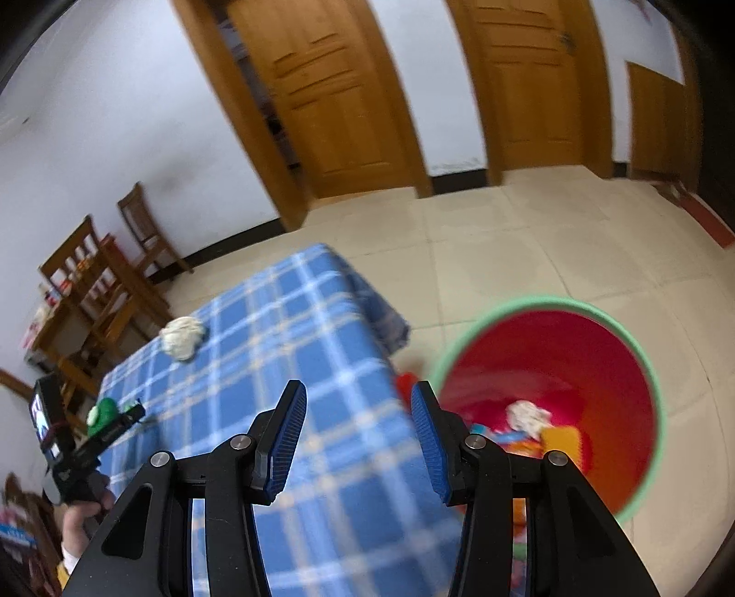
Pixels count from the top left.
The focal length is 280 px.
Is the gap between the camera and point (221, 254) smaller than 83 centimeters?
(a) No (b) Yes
a

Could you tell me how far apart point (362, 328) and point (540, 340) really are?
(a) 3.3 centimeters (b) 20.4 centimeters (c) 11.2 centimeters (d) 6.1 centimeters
b

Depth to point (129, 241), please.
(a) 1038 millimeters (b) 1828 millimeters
b

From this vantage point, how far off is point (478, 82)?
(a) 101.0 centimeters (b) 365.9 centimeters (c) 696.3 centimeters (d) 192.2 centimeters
a

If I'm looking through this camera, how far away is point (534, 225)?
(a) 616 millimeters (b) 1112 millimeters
b

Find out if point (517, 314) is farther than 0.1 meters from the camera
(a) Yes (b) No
a

